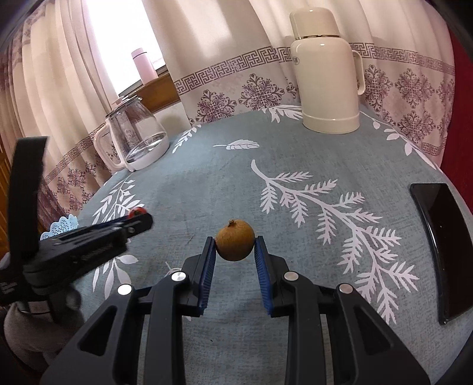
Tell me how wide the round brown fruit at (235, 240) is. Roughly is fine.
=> 1 inch
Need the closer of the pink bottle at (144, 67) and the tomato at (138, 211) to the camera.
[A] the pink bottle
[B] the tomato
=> B
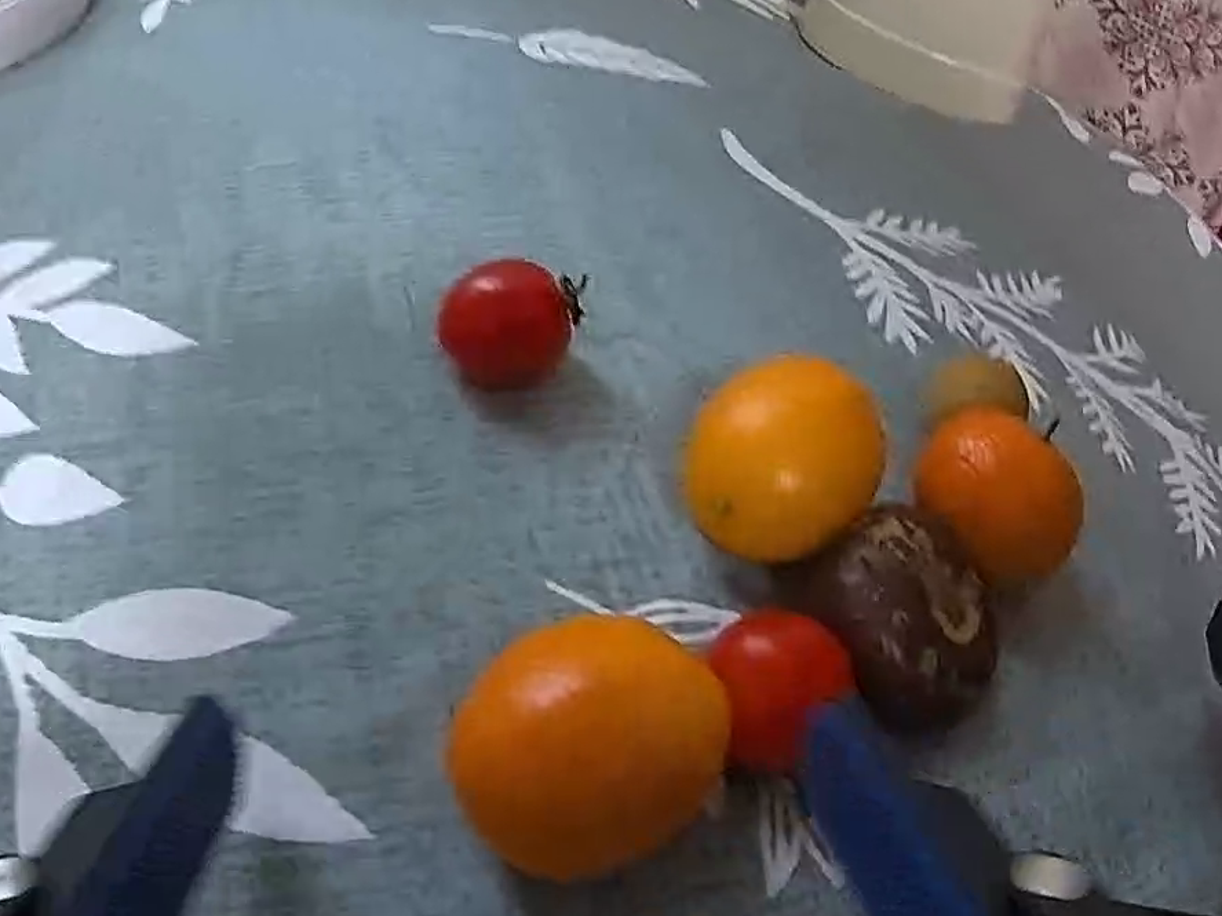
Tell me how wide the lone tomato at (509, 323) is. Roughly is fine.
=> 1 inch
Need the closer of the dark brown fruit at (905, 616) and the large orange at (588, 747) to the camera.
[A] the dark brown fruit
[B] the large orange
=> B
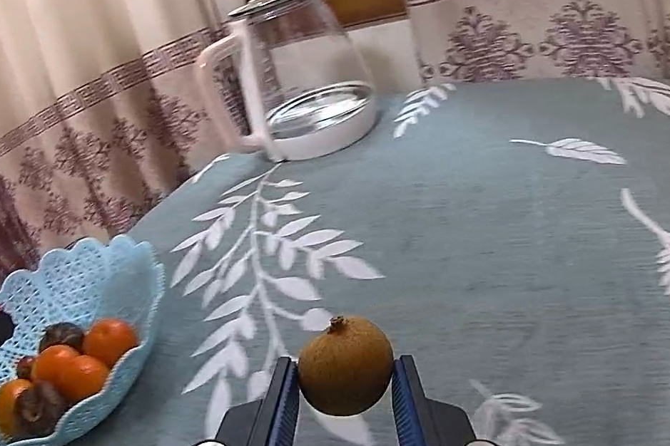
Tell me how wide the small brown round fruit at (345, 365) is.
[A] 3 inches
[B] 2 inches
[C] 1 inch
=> C
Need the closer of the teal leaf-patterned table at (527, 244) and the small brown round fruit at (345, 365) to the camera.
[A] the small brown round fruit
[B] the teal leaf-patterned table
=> A
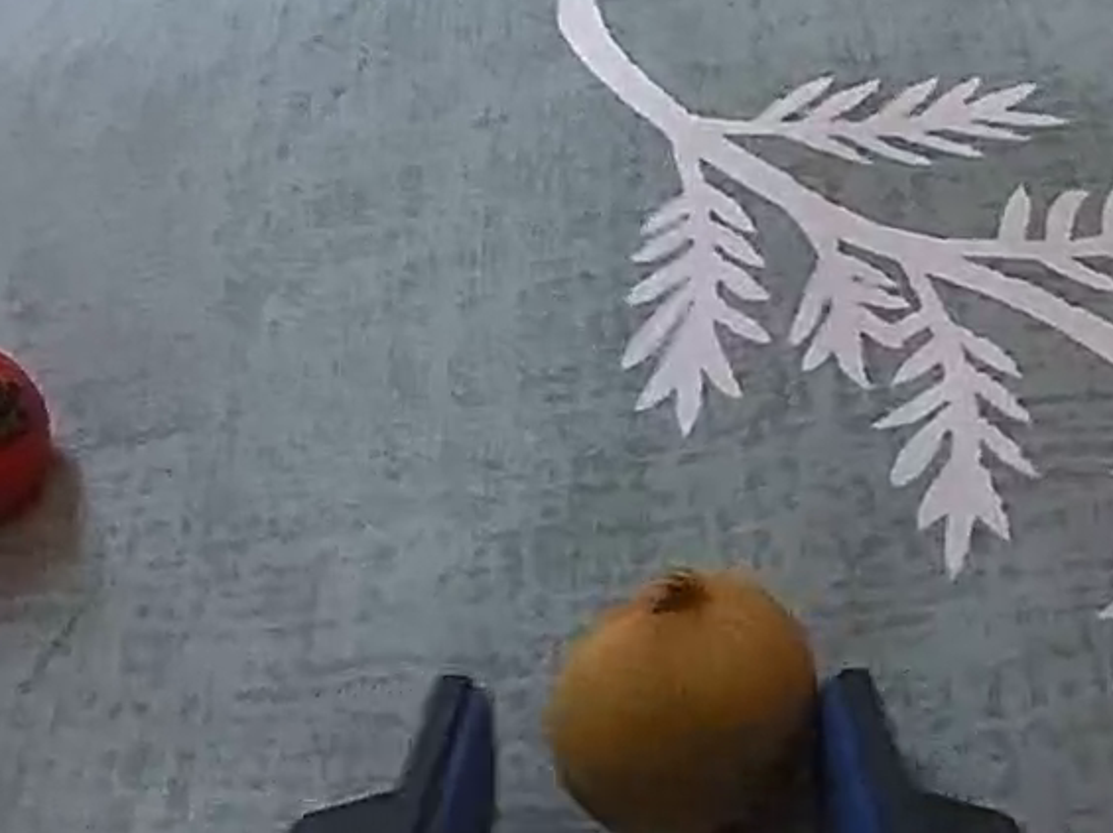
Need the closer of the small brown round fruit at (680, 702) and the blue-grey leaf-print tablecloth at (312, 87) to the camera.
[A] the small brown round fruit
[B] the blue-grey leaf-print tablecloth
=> A
